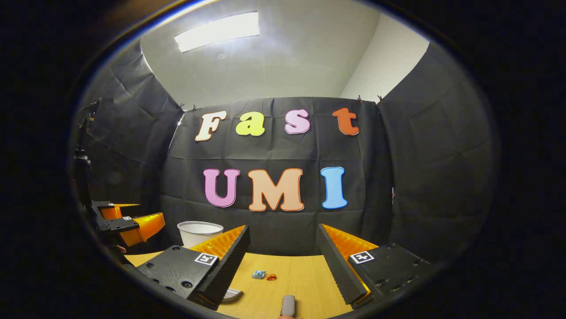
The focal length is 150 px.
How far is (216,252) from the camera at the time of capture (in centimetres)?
7.9

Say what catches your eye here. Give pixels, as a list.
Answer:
- dustpan (232, 294)
- grey broom handle (288, 305)
- trash scraps (271, 277)
- white bin (200, 232)
